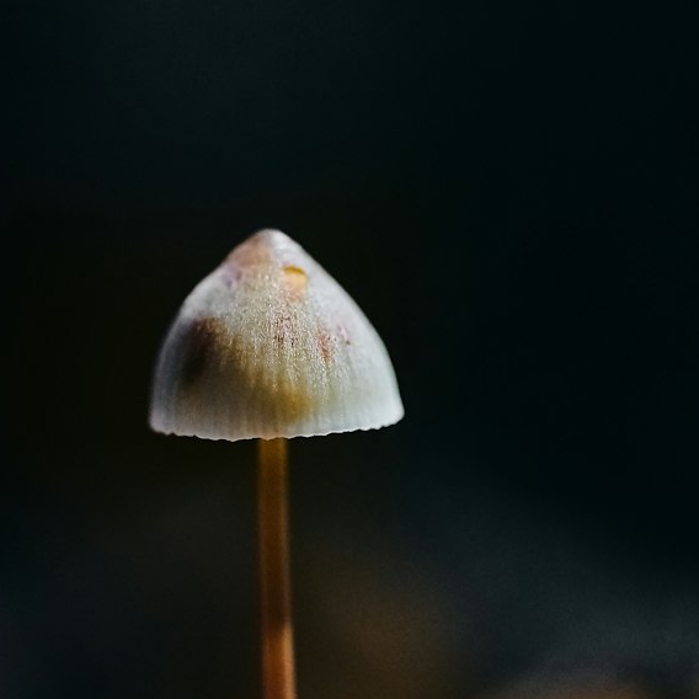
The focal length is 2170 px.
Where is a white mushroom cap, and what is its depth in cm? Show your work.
Location: (272, 353)
Opposite edges: (158, 357), (384, 353)
Size in pixels = √((384 - 158)² + (357 - 353)²) = 226 px
Physical size ≈ 1.2 cm
Depth = focal length · physical size / size in pixels = 2170 · 1.2 / 226 = 11.5 cm
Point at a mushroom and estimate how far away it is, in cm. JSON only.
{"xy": [276, 393], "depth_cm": 11.7}
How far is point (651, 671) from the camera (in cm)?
17.2
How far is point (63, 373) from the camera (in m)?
0.172
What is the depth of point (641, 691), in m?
0.171
